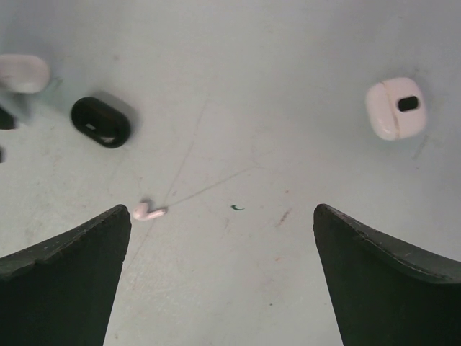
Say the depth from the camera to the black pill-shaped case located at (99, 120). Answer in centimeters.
30.6 centimeters
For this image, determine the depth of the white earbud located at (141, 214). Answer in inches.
12.3 inches
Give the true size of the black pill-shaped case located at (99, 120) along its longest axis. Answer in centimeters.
6.6 centimeters
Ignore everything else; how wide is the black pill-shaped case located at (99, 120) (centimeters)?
3.7 centimeters
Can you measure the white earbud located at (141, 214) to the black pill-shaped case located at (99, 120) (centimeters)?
10.2 centimeters
